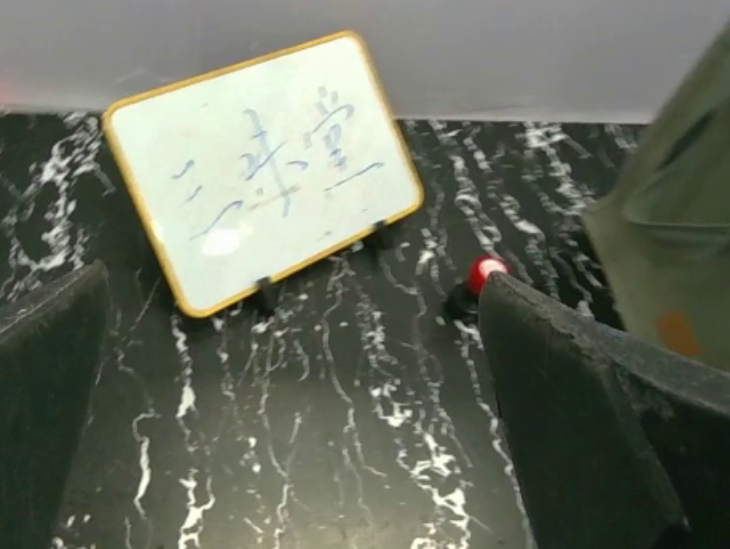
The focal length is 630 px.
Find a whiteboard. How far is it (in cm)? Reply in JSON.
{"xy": [266, 161], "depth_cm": 61.9}
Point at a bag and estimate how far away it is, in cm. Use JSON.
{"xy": [705, 232], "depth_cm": 53.0}
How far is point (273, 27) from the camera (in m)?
0.704
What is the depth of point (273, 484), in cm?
51.9
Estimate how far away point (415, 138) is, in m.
0.795
